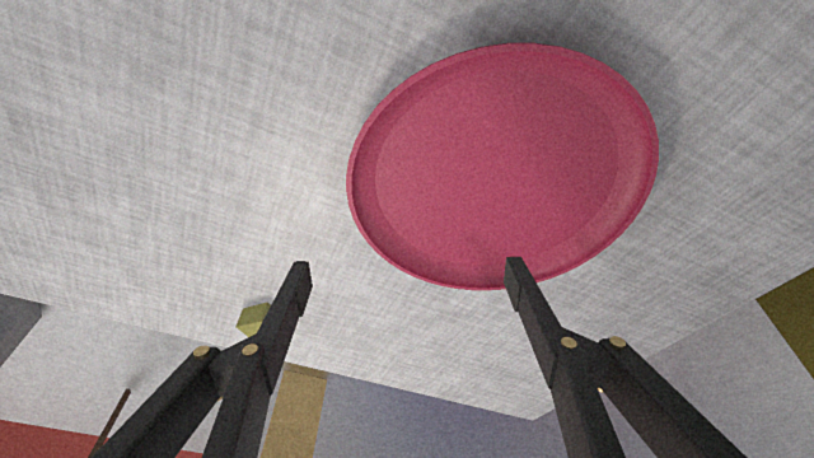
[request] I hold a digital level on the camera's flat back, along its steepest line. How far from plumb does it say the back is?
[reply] 46 degrees
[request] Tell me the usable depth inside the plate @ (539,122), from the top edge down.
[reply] 1.6 centimetres
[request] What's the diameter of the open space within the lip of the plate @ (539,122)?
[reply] 24.7 centimetres
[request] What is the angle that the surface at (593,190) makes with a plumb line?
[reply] 90 degrees
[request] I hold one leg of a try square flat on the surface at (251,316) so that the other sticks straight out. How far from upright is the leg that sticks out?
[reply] 89 degrees
